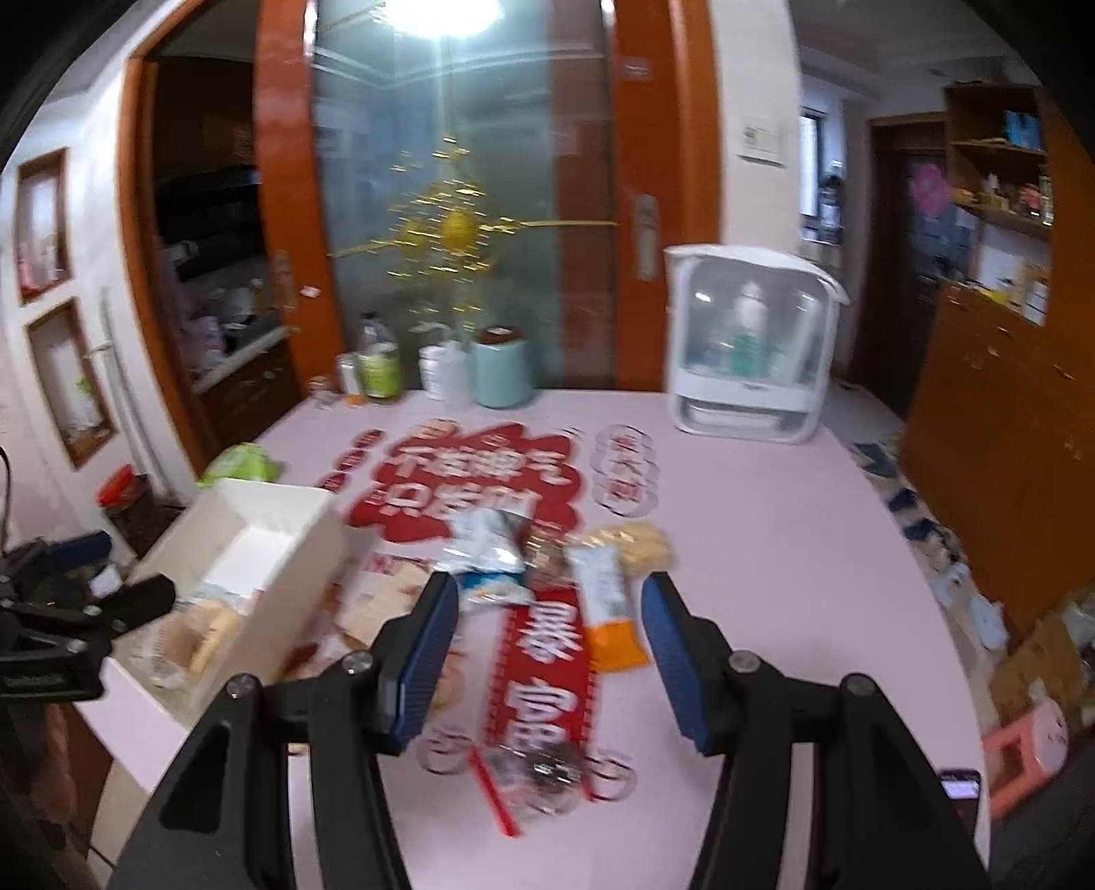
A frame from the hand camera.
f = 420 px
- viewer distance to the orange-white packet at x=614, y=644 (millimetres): 345
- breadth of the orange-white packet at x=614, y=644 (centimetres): 4
